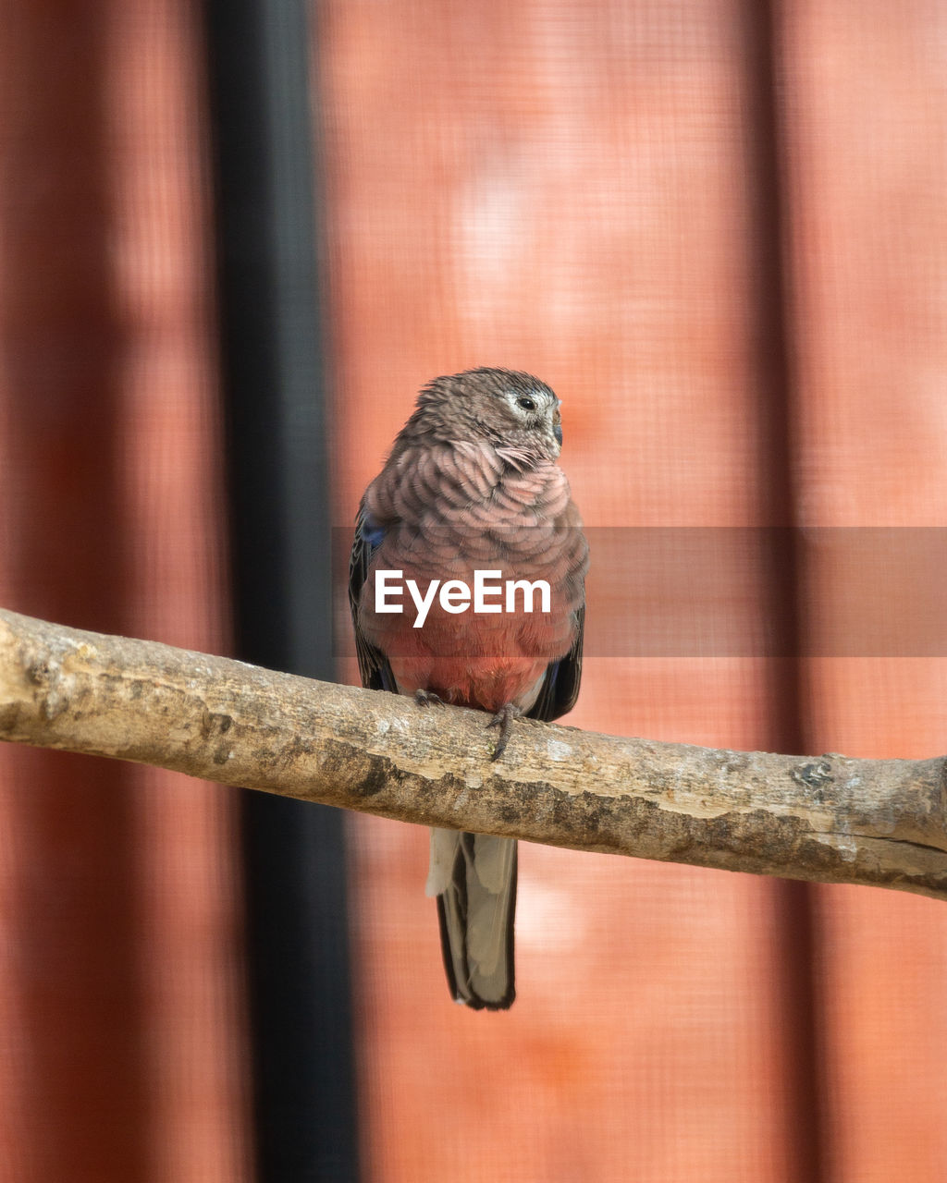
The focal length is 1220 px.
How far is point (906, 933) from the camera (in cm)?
40.0
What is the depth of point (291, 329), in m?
0.363
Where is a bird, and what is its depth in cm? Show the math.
Position in the image: (473, 655)
Edges: (473, 371), (477, 1006)
Apparent size = sqrt((477 - 473)^2 + (1006 - 371)^2) = 635 px
Real size ≈ 18.0 cm
Depth = focal length * real size / apparent size = 1220 * 18.0 / 635 = 34.6 cm
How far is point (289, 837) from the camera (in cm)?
36.5
